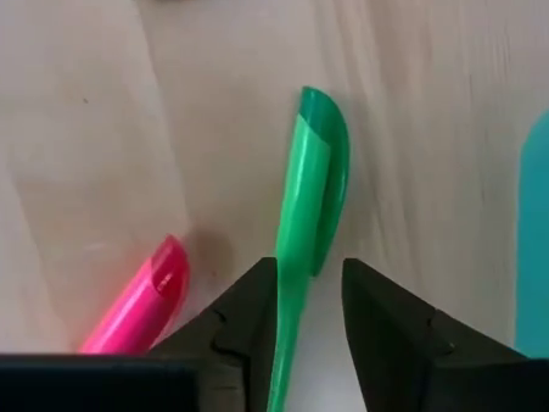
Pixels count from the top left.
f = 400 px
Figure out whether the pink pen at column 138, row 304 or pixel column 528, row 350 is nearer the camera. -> I'd say the pink pen at column 138, row 304.
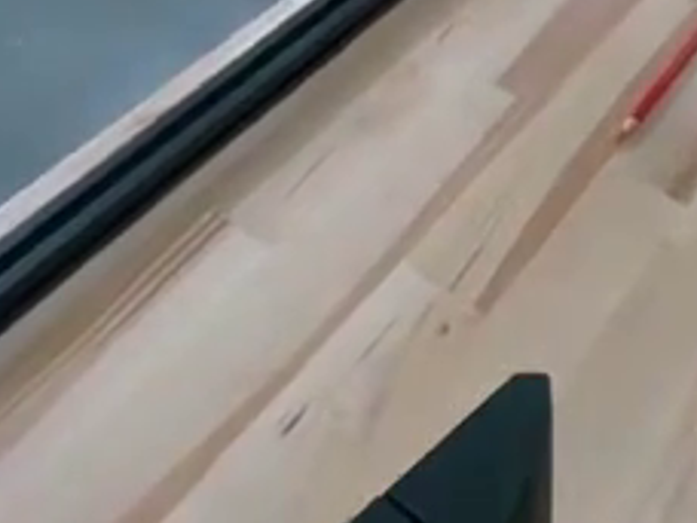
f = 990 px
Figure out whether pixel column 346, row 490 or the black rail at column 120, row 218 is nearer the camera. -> I'd say pixel column 346, row 490.
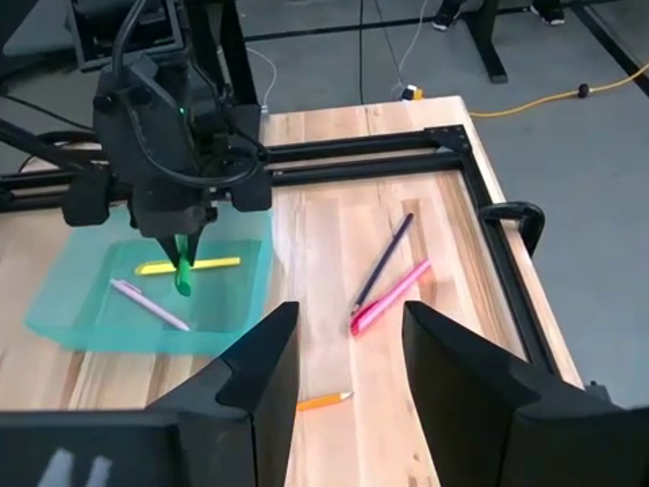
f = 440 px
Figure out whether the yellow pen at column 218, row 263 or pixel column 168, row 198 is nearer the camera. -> I'd say pixel column 168, row 198.
